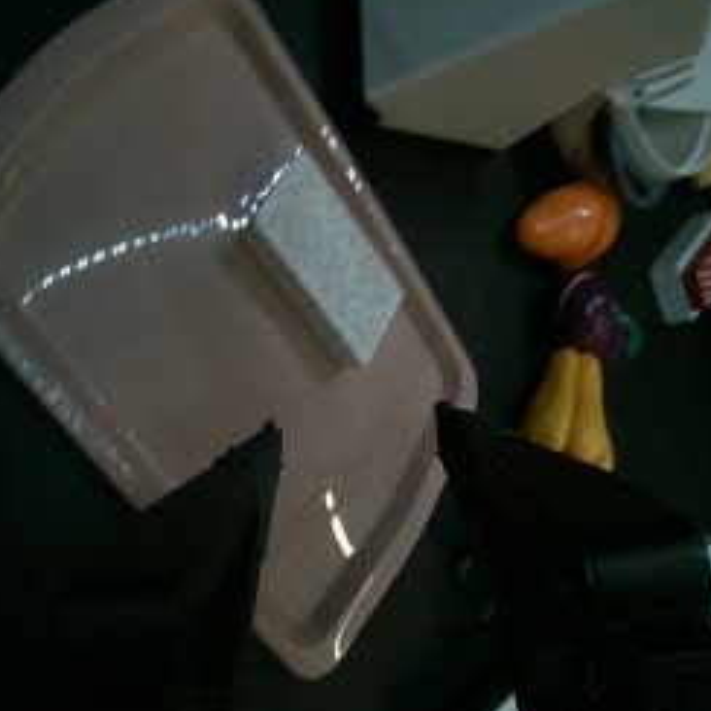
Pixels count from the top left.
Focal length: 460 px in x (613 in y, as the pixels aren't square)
**Question:** If I'm looking through this camera, how far away is the pink plate located at (182, 307)?
**Answer:** About 20.4 cm

**Question:** If I'm looking through this camera, how far away is the pale grey speckled block located at (339, 263)?
**Answer:** About 22.2 cm

**Question:** Estimate the camera's range to the surface at (97, 155).
**Answer:** About 19.0 cm

**Question:** Of the surface at (281, 692) and the surface at (30, 415), which sits deeper in the scene?
**Answer:** The surface at (281, 692)

**Question:** Need the farther of the surface at (237, 16) and the surface at (74, 616) from the camera.
**Answer:** The surface at (237, 16)

**Question:** Estimate depth: the surface at (205, 249).
**Answer:** About 21.0 cm

**Question:** how far away is the surface at (85, 610) from the camera in this shot
**Answer:** About 6.7 cm

**Question:** Estimate the true distance between the surface at (281, 692) and the surface at (97, 155).
**Answer:** About 20.2 cm

